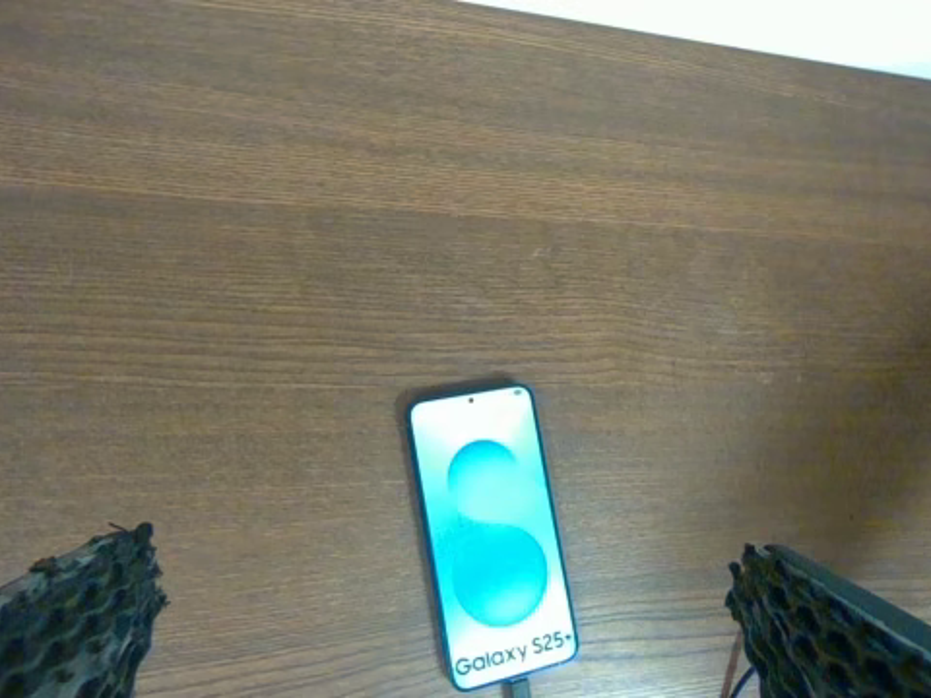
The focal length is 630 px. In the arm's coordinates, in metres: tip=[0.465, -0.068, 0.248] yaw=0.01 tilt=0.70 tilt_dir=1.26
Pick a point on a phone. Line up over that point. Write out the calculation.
Phone: pixel (478, 444)
Spot straight below the gripper: (332, 505)
Error right in the image ~ 0.078 m
Error up in the image ~ 0.033 m
Image right, in the arm's axes = (cos(yaw), sin(yaw)) = (cos(0.01), sin(0.01)) = (1.000, 0.010)
Image up, in the arm's axes = (-sin(yaw), cos(yaw)) = (-0.010, 1.000)
Move = error right * image right + error up * image up = 0.078 * (1.000, 0.010) + 0.033 * (-0.010, 1.000) = (0.078, 0.034) m
New position = tip + move = (0.465, -0.068) + (0.078, 0.034) = (0.543, -0.034) m
Length of the move = sqrt(0.078**2 + 0.034**2) = 0.085 m
Lined up to begin with (within 0.02 m)? 0.085 >= 0.02, so no
